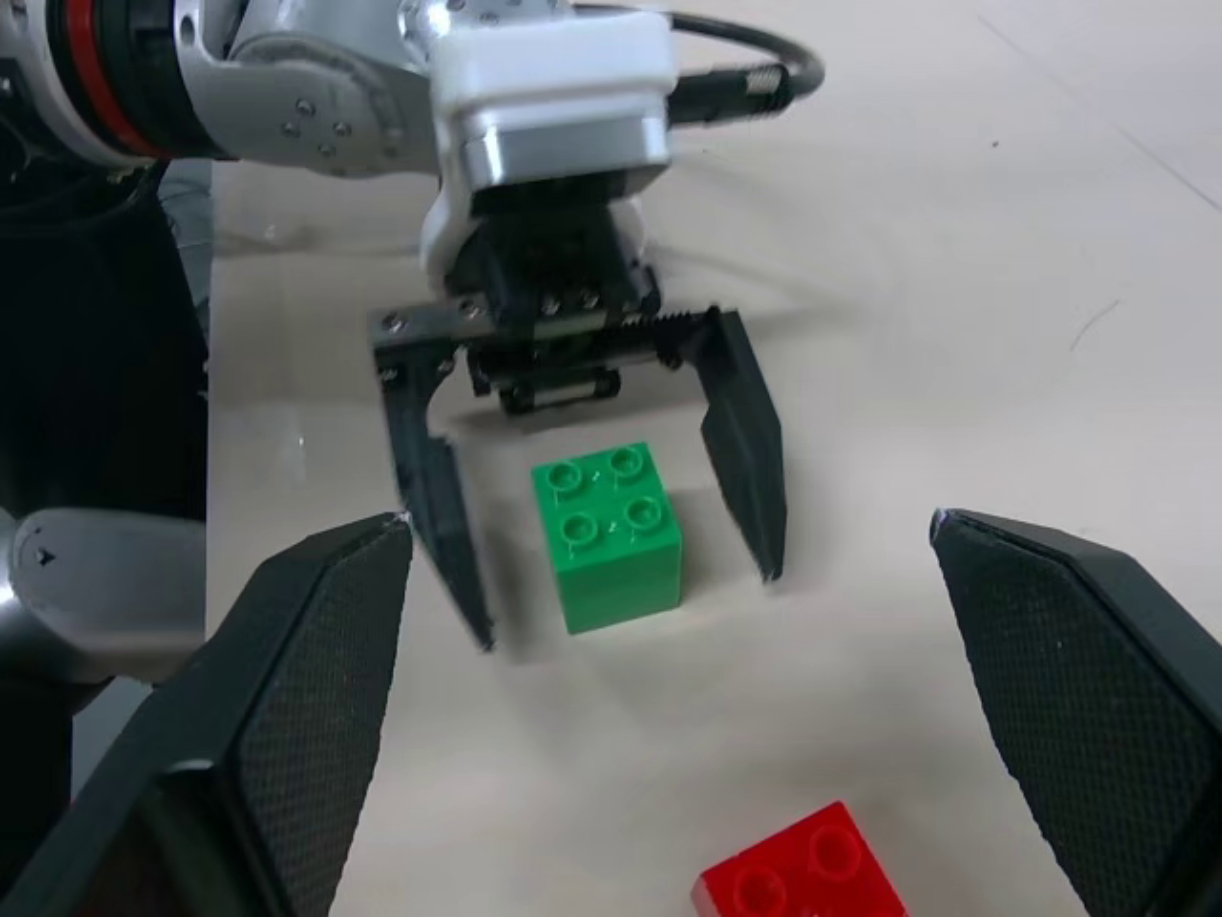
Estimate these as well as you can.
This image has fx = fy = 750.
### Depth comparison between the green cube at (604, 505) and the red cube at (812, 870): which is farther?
green cube

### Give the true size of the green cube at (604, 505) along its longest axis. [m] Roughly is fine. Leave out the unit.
0.05

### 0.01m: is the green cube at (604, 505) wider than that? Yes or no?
yes

